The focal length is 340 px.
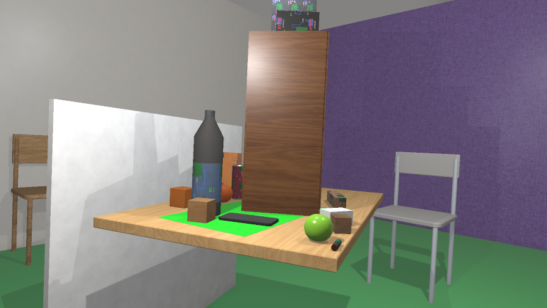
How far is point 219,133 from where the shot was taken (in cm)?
100.2

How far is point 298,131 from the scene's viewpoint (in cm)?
106.3

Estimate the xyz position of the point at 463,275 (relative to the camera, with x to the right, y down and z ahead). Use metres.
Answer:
(1.345, 0.857, 2.399)

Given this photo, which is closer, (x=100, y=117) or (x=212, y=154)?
(x=212, y=154)

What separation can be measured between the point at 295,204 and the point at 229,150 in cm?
91.2

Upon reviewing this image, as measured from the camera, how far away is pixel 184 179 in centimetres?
154.0

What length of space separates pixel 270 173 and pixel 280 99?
0.234 metres

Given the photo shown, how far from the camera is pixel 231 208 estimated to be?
1.125 meters

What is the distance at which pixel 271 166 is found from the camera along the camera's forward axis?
42.39 inches

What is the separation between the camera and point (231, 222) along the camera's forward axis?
3.037 feet

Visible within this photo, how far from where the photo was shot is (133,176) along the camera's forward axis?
4.119 feet

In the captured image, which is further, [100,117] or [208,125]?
[100,117]

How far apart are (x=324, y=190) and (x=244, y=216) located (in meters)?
0.818

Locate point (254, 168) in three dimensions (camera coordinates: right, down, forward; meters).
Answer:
(-0.060, 0.048, 1.084)

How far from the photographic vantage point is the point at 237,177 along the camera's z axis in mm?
1308

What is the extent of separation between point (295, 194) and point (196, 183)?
306 millimetres

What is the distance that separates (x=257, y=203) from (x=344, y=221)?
0.321m

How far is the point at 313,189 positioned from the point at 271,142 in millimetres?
198

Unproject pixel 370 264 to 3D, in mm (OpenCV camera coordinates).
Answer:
(625, 707, 2176)

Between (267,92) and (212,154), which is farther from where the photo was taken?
(267,92)

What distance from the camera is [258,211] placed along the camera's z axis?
3.561 ft
